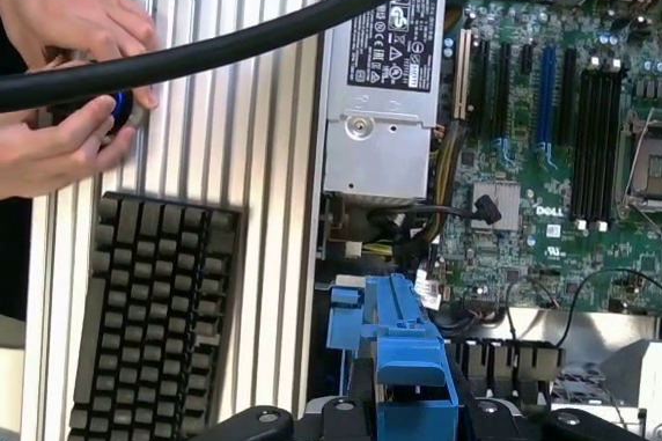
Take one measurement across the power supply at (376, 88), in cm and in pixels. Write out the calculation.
Actual size ≈ 6.6 cm
Edges: (328, 85), (437, 94)
Size in pixels = √((437 - 328)² + (94 - 85)²) = 109 px
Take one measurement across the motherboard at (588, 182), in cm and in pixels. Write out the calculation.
Actual size ≈ 29.2 cm
Edges: (582, 310), (598, 5)
Size in pixels = √((598 - 582)² + (310 - 5)²) = 305 px
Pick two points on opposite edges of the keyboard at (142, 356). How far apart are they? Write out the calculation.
Actual size ≈ 11.9 cm
Edges: (82, 348), (215, 366)
Size in pixels = √((215 - 82)² + (366 - 348)²) = 134 px
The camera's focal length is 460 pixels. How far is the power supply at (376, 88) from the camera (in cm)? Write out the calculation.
Depth = focal length · actual size / size in pixels = 460 · 6.6 / 109 = 27.9 cm
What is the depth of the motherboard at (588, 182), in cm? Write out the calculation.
Depth = focal length · actual size / size in pixels = 460 · 29.2 / 305 = 44.0 cm
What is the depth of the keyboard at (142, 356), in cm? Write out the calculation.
Depth = focal length · actual size / size in pixels = 460 · 11.9 / 134 = 40.9 cm
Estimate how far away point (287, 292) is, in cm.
44.2
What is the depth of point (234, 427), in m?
0.097
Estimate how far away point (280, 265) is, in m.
0.442
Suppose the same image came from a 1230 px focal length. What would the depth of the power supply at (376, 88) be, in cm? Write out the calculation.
Depth = focal length · actual size / size in pixels = 1230 · 6.6 / 109 = 74.5 cm
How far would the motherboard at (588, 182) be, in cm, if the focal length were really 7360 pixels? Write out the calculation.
Depth = focal length · actual size / size in pixels = 7360 · 29.2 / 305 = 704.6 cm
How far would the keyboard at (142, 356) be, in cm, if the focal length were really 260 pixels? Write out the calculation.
Depth = focal length · actual size / size in pixels = 260 · 11.9 / 134 = 23.1 cm
